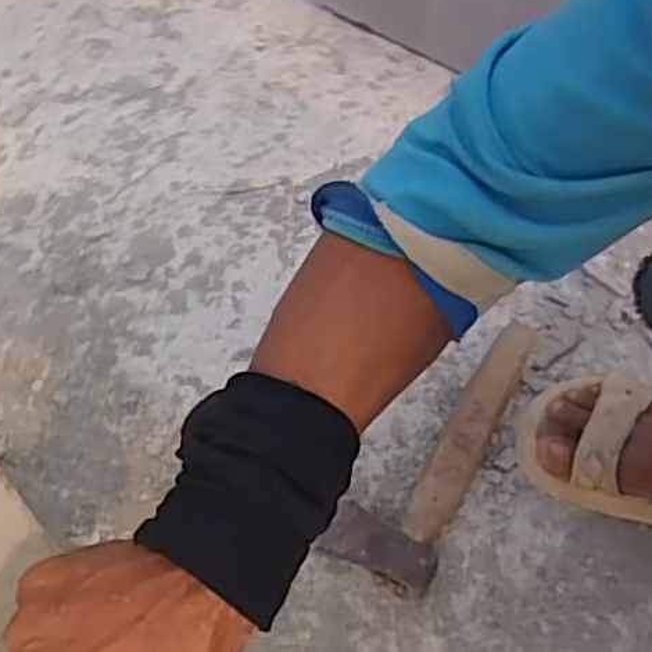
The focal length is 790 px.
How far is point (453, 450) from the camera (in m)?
0.645
